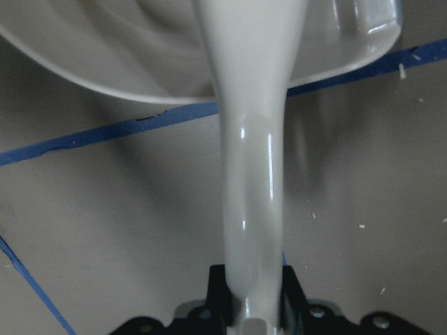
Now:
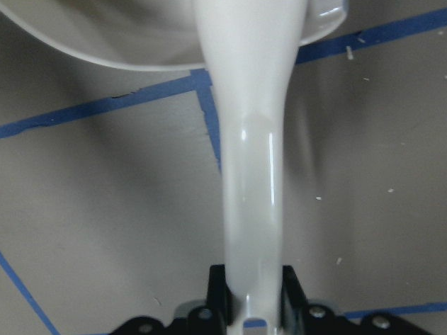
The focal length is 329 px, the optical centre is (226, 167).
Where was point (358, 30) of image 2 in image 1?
[413, 46]
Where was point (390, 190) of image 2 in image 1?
[442, 220]
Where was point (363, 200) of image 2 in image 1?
[410, 229]
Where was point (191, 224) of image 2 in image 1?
[219, 249]
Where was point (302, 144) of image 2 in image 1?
[342, 169]
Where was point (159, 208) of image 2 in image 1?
[186, 232]
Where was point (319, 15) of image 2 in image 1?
[368, 31]
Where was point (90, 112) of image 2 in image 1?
[113, 135]
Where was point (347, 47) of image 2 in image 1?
[400, 64]
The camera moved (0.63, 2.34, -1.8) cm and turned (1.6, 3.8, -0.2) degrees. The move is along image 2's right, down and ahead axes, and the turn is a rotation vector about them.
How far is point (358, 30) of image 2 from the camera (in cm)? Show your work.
Same point in image 1: (413, 46)
Lens distortion: small
With the camera's turn undone = (413, 46) rotated by (-1.6, -3.8, 0.2) degrees = (384, 61)
Disparity in y = 61 - 30 = 31 px
Pixels from centre = 61 - 167 = -106 px
Depth = (focal length × move down - pixels from centre × move ahead) / disparity = (329 × 2.34 - (-106) × (-1.8)) / 31 = (769.86 - 190.8) / 31 = 579.06 / 31 = 18.7 cm
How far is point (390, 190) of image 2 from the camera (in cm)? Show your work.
Same point in image 1: (442, 220)
Lens distortion: small
With the camera's turn undone = (442, 220) rotated by (-1.6, -3.8, 0.2) degrees = (413, 228)
Disparity in y = 228 - 190 = 38 px
Pixels from centre = 228 - 167 = 61 px
Depth = (focal length × move down - pixels from centre × move ahead) / disparity = (329 × 2.34 - 61 × (-1.8)) / 38 = (769.86 - (-109.8)) / 38 = 879.66 / 38 = 23.1 cm
